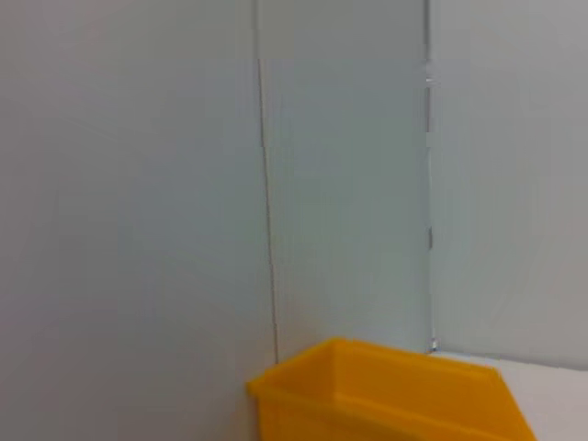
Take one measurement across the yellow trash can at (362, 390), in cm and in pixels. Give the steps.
True size: about 23.2 cm
Opposite edges: (247, 390), (509, 390)
Size in pixels = 509 - 247 = 262 px
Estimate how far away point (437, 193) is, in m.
0.851
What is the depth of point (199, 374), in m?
0.472
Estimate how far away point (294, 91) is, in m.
0.570
